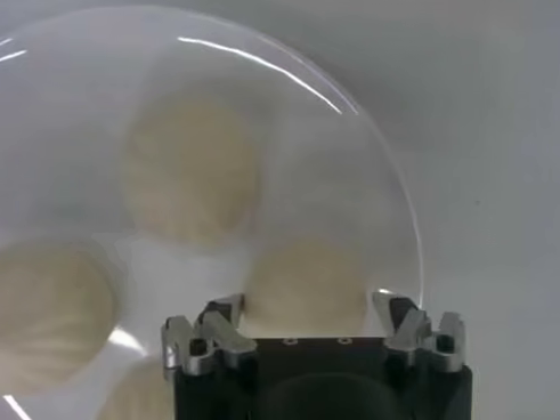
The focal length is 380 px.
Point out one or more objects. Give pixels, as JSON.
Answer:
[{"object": "baozi", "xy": [306, 280]}]

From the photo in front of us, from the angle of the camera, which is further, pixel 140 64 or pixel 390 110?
pixel 390 110

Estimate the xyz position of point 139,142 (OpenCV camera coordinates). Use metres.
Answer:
(-0.080, -0.039, 0.218)

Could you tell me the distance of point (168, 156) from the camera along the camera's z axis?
0.716 ft

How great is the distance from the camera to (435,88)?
0.841 feet

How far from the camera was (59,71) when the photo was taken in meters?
0.21

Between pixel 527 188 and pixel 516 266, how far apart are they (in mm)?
58

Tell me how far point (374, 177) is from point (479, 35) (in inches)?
5.12

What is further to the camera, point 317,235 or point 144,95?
point 317,235

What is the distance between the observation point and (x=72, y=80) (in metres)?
0.21

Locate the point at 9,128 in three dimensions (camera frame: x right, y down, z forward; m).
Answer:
(-0.148, -0.045, 0.210)

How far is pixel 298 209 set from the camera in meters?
0.24

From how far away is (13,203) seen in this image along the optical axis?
0.21 metres

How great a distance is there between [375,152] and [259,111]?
0.08 metres

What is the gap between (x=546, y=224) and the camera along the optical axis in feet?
0.91

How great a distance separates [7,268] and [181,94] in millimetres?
138

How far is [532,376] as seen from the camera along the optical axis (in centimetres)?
28.2

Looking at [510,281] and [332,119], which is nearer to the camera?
[332,119]
